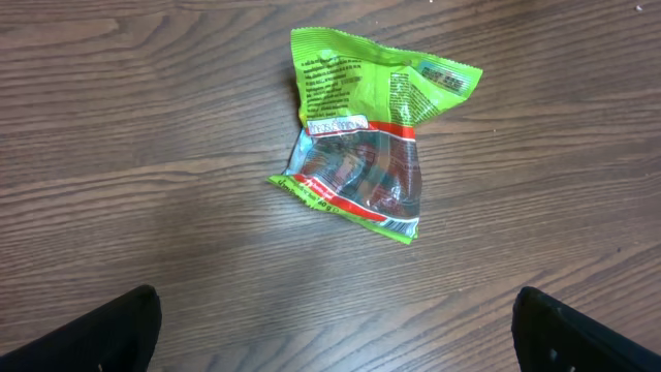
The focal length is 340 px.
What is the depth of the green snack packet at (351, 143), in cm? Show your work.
True size: about 12.9 cm
Endpoints: (326, 210), (388, 47)
Apparent size = sqrt((388 - 326)^2 + (210 - 47)^2) = 174 px
Depth = focal length * true size / apparent size = 340 * 12.9 / 174 = 25.2 cm
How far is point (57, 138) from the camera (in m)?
0.259
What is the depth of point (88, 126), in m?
0.263
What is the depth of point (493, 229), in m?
0.324
